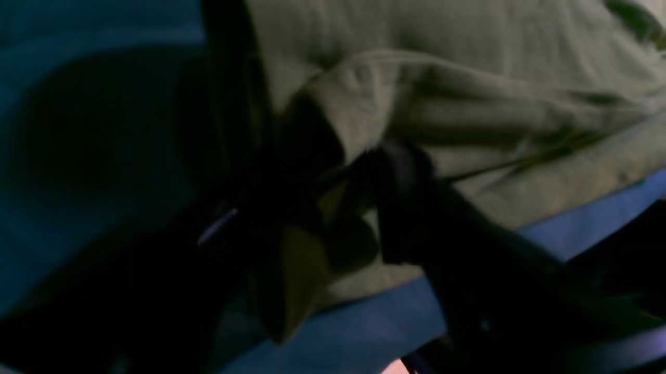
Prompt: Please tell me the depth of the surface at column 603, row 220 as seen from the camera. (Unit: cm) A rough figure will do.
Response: 21

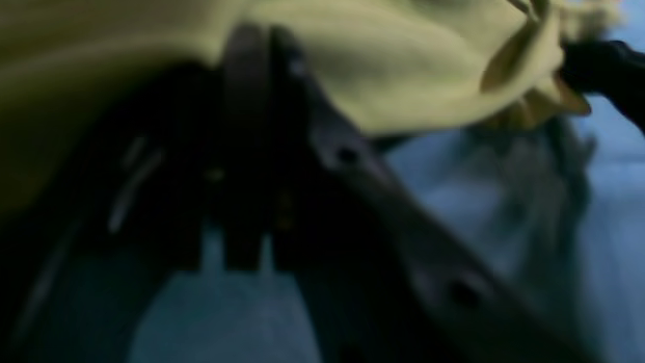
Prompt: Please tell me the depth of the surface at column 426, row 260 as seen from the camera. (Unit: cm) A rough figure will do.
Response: 7

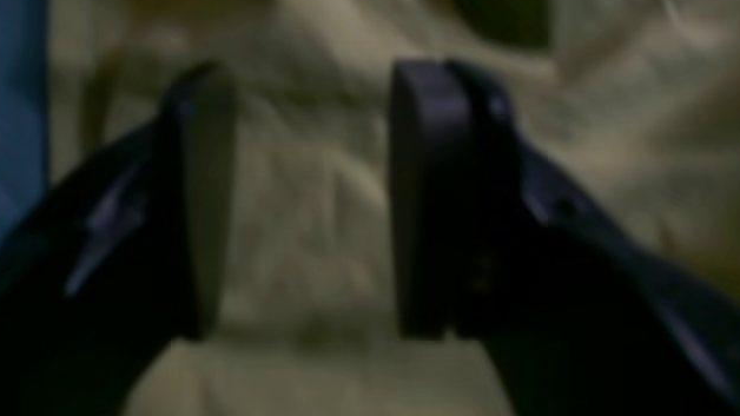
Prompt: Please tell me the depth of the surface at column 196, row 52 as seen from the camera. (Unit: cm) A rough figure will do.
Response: 25

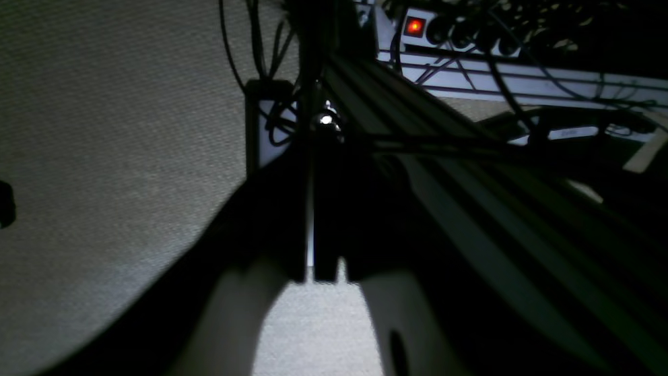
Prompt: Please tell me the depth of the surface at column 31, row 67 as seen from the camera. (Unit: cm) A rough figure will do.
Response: 62

